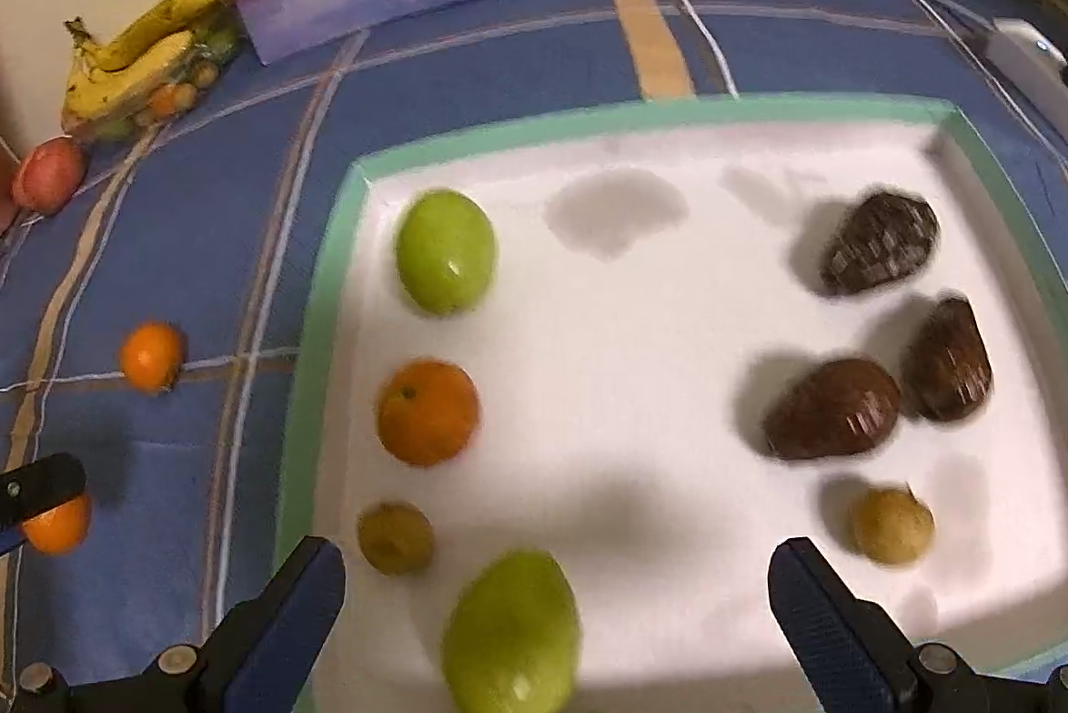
Query: I need the width of the apple @ column 446, row 249. [cm] Round it.
Result: Looks like 4 cm.
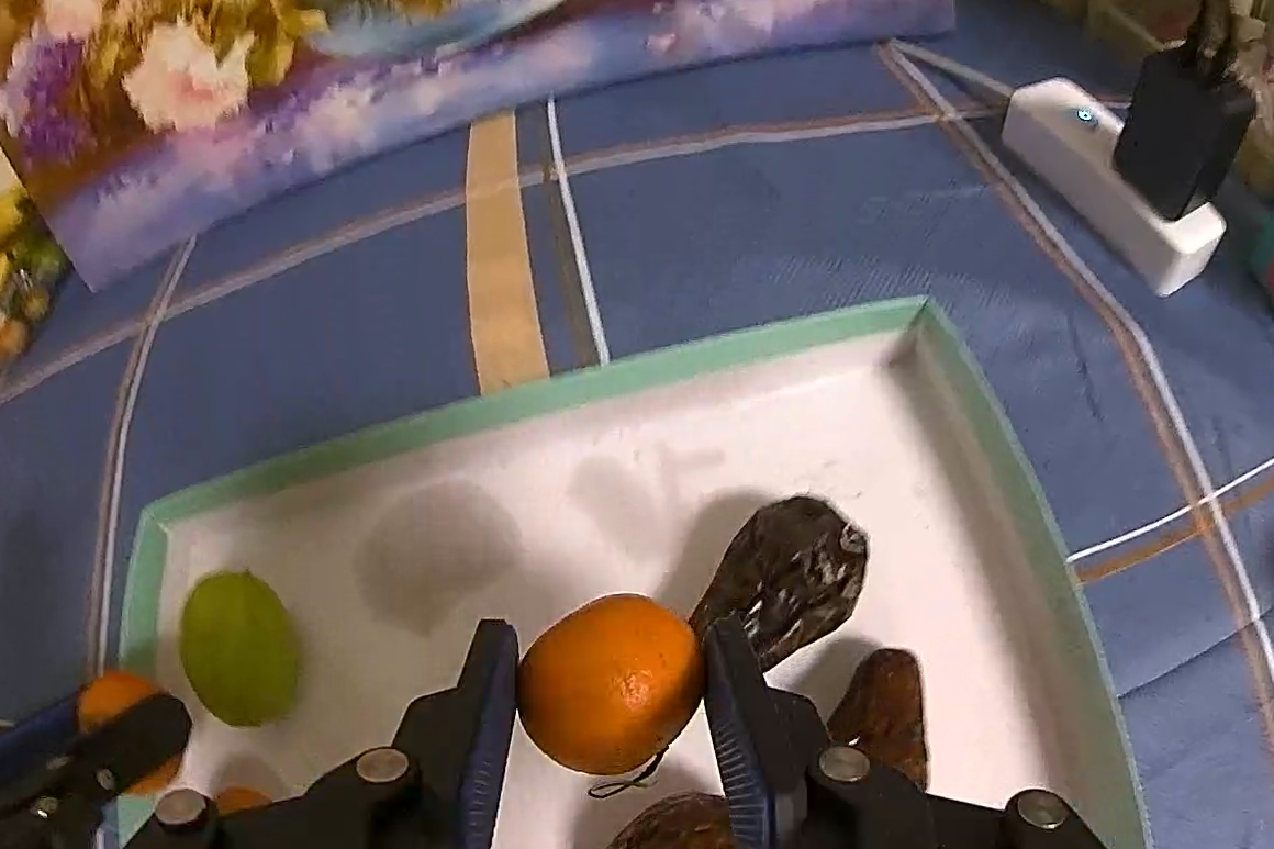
Query: I need the width of the orange @ column 608, row 684. [cm] Round it.
Result: Looks like 3 cm.
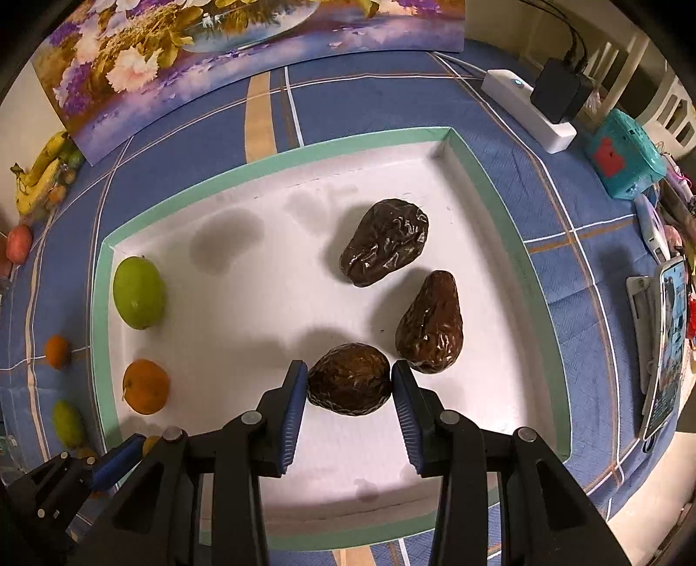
Query: I need the width of the dark wrinkled fruit @ column 390, row 236. [cm] Round it.
Result: Looks like 3 cm.
